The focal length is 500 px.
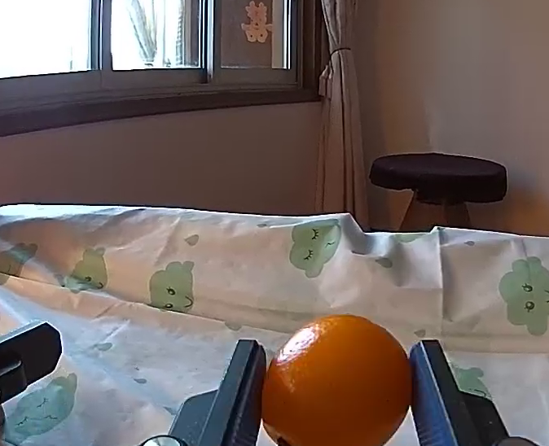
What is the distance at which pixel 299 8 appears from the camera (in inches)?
88.42

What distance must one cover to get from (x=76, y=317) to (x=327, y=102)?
6.952 ft

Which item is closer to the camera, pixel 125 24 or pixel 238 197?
pixel 125 24

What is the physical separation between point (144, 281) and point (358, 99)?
85.06 inches

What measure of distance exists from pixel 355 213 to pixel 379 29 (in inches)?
39.07

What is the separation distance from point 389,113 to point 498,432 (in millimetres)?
2613

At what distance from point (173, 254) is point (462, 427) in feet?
1.23

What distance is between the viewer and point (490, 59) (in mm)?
2171

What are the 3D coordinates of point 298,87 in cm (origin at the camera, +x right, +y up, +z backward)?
(10.6, 63.7, -229.7)

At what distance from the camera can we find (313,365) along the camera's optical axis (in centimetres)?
10.9

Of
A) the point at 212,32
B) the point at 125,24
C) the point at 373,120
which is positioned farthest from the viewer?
the point at 373,120

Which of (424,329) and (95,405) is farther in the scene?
(424,329)

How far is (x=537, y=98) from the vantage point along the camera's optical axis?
2078 mm

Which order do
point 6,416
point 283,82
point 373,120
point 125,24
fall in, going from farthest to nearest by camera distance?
point 373,120 > point 283,82 > point 125,24 > point 6,416

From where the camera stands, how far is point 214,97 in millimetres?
1861

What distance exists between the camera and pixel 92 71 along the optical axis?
146.8 cm

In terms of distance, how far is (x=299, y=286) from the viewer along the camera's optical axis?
0.39 metres

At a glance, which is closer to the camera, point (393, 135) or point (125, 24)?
point (125, 24)

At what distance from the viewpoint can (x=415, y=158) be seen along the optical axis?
2.23m

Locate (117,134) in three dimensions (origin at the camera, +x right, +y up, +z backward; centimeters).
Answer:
(-50.5, 27.9, -153.0)

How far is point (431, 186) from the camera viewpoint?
195.8 cm

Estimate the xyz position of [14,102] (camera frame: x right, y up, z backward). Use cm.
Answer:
(-74.9, 33.6, -126.1)

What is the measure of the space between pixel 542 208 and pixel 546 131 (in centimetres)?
38.1
